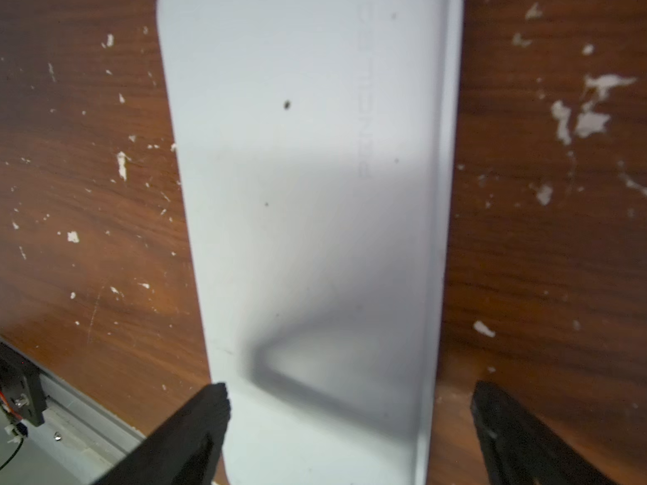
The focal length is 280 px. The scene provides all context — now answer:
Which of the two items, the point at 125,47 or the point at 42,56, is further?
the point at 42,56

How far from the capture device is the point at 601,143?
0.242 feet

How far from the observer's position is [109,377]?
0.22m

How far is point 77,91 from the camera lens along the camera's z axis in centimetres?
16.3

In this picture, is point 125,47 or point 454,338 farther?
point 125,47

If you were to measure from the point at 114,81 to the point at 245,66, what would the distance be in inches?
4.18

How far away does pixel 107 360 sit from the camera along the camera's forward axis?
0.718ft

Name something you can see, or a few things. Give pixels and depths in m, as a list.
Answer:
- pencil case [308, 164]: 0.089 m

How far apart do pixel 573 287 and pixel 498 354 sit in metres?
0.03

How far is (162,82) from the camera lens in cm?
13.5

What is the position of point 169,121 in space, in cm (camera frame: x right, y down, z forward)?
(-7.4, -5.5, 13.9)

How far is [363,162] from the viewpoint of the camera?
0.09 m

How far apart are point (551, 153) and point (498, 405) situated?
0.226ft

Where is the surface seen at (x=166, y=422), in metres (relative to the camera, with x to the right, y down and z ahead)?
(-0.047, 0.051, 0.087)

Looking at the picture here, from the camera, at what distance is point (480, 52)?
8.1cm

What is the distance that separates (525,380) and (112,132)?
0.22 metres

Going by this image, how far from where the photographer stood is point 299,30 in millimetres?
79

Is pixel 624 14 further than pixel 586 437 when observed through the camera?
No
